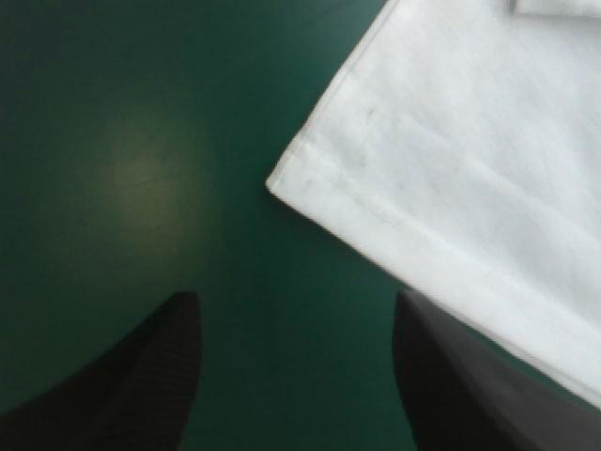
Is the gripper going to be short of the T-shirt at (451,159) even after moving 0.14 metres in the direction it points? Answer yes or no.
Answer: No.
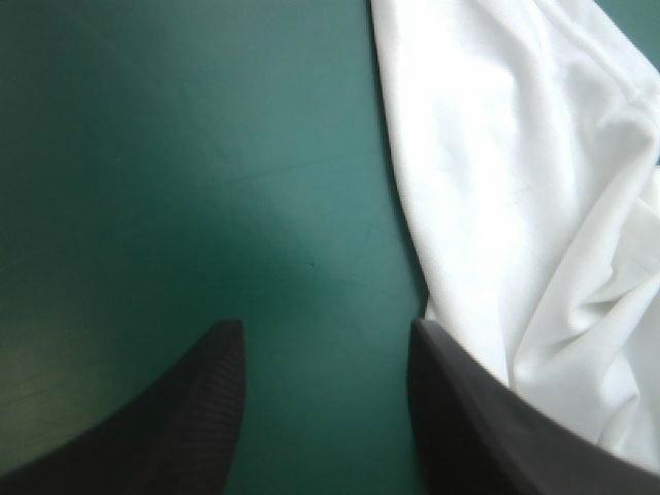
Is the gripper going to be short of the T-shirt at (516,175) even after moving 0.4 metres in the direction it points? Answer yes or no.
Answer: No.
